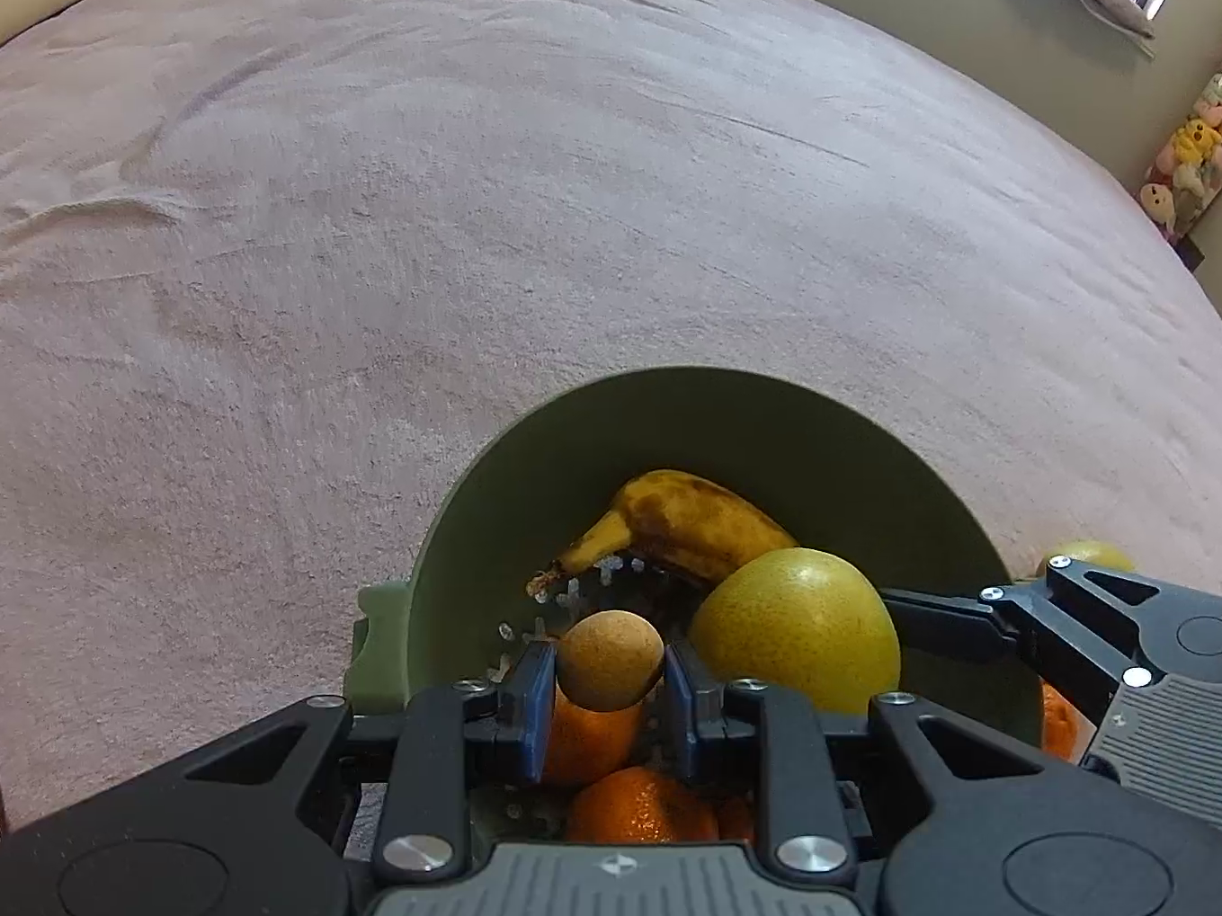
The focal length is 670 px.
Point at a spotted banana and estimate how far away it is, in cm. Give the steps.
Position in the image: (686, 523)
Endpoints: (661, 469), (664, 564)
Apparent size = √((664 - 661)² + (564 - 469)²) = 95 px
Physical size ≈ 3.4 cm
Distance from the camera = focal length · physical size / apparent size = 670 · 3.4 / 95 = 24.0 cm
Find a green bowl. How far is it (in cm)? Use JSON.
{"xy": [803, 429], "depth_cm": 23.8}
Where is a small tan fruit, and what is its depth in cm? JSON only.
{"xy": [611, 656], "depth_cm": 14.5}
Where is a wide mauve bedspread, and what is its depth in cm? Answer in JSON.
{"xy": [524, 195], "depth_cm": 38.5}
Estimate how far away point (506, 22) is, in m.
0.575
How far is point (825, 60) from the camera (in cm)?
78.5
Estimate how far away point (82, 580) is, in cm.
19.4
